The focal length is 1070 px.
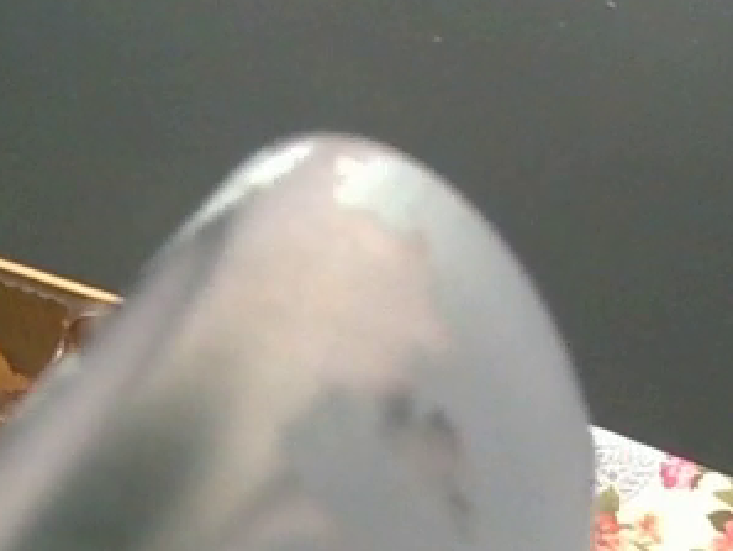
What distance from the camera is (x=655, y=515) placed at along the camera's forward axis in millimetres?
307

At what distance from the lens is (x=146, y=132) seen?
1.534 ft

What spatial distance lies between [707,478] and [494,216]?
0.148 m

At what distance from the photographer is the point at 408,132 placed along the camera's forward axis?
464 millimetres

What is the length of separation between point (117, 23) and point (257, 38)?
69 mm

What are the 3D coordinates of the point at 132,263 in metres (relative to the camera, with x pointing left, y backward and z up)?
(0.086, -0.404, 0.004)

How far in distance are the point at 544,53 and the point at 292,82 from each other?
11.8cm

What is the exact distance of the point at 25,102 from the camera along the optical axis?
0.486m

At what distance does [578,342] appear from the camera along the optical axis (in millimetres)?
366

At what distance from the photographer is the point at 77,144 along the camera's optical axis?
46.2 centimetres

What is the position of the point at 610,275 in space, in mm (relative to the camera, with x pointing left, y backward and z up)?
(-91, -392, 0)

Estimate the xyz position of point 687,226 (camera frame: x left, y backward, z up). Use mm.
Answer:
(-125, -413, 19)

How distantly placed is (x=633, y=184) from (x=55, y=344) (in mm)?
238

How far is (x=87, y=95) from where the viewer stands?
0.490m

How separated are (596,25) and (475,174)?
13.7 cm

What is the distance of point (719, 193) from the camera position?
427 millimetres

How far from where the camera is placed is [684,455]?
32.8cm
